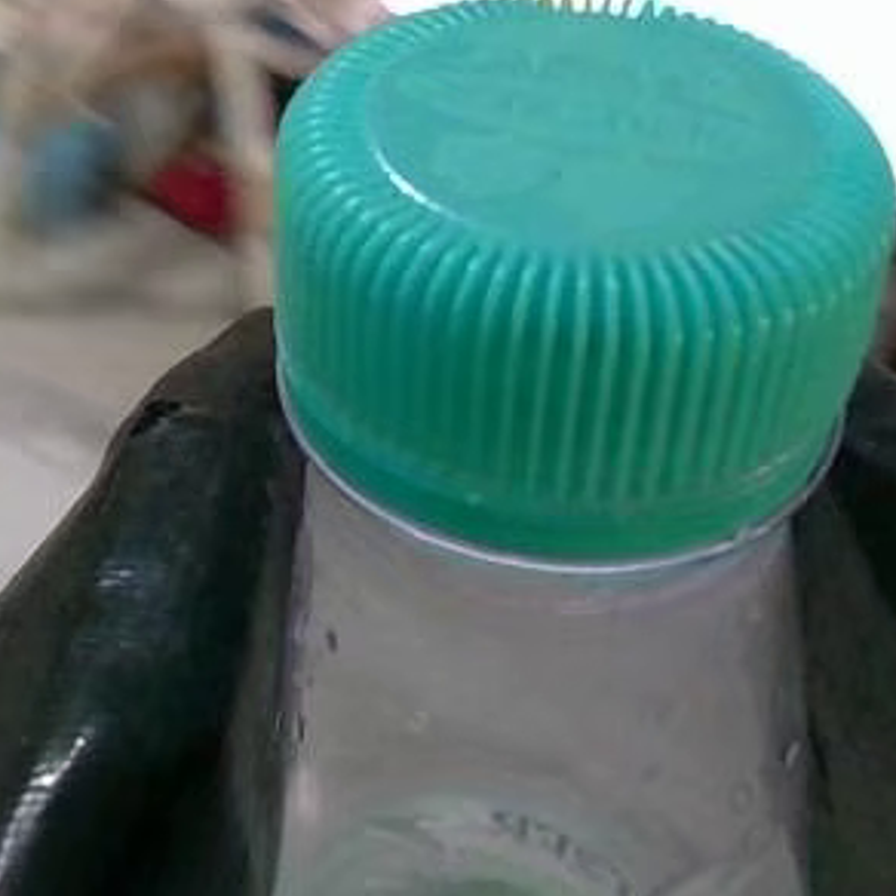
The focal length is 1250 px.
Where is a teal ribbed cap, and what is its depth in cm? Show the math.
Pixel: (587, 234)
Edge pixels: (277, 280), (882, 280)
Size in pixels = 882 − 277 = 605 px
Real size ≈ 3.2 cm
Depth = focal length × real size ÷ size in pixels = 1250 × 3.2 ÷ 605 = 6.6 cm
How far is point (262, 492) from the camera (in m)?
0.07
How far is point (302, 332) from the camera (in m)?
0.07
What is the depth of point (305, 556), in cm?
7.2
